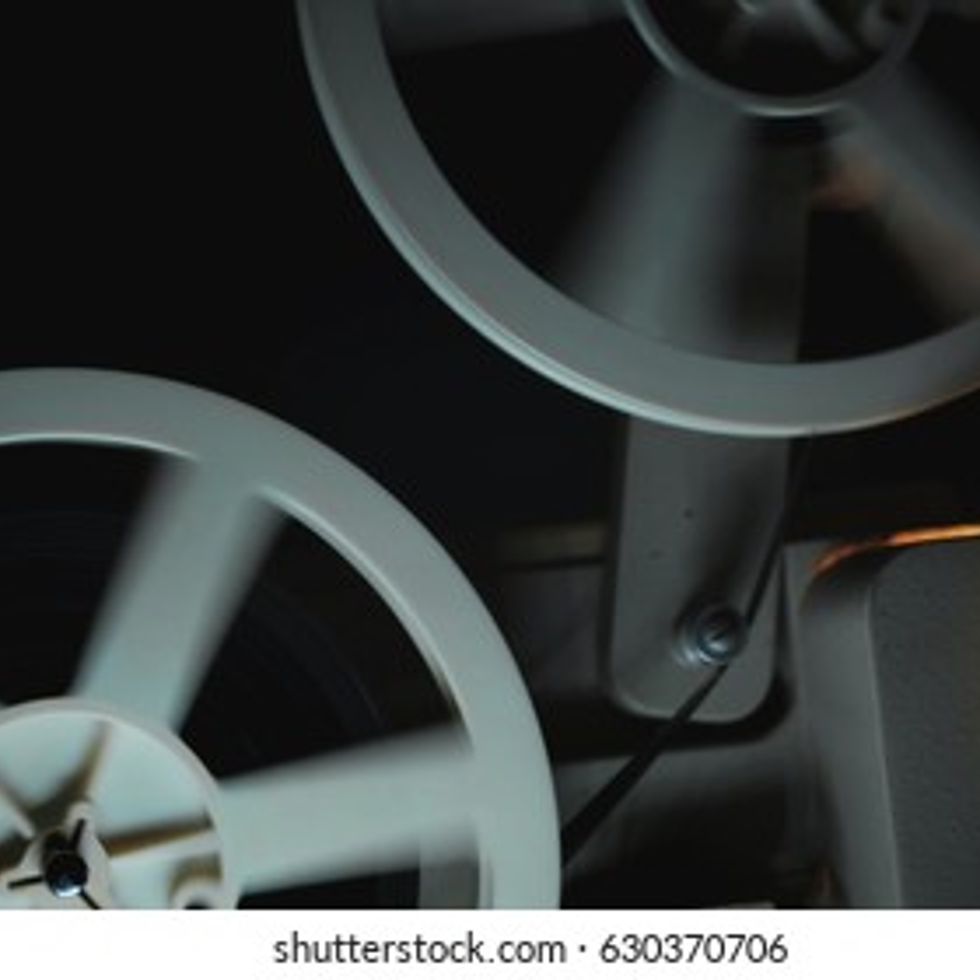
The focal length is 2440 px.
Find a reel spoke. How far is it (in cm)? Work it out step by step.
Pixel: (694, 225)
Edge pixels: (666, 75), (712, 351)
Span in pixels = √((712 - 666)² + (351 - 75)²) = 280 px
Real span ≈ 5.4 cm
Depth = focal length × real span / span in pixels = 2440 × 5.4 / 280 = 47.1 cm
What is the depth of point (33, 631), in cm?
47.3
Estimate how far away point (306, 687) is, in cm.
47.5
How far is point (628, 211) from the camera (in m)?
0.470
